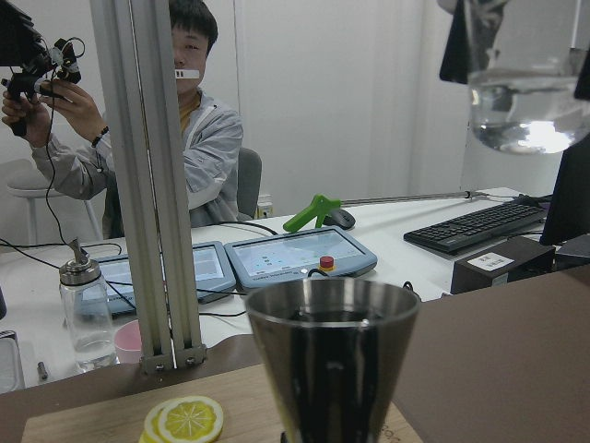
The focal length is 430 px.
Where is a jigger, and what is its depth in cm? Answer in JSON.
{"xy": [333, 336], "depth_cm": 9.5}
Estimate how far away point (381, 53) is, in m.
2.53
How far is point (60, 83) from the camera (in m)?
0.93
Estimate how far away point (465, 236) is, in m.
1.04
